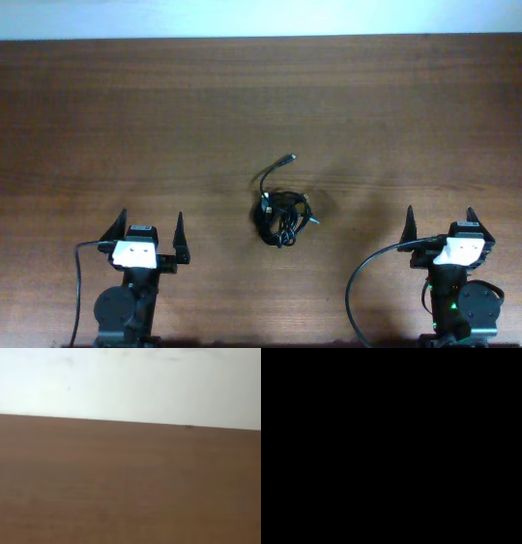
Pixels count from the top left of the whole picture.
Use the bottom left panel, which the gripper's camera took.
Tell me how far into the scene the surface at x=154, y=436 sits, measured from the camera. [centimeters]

approx. 58.6 cm

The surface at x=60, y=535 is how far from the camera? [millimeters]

approx. 362 mm

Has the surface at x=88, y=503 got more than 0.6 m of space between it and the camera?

no

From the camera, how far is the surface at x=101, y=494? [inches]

approx. 17.0 in

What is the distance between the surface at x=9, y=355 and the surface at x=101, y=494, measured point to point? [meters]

approx. 0.296 m

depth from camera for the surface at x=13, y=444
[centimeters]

approx. 53.3 cm

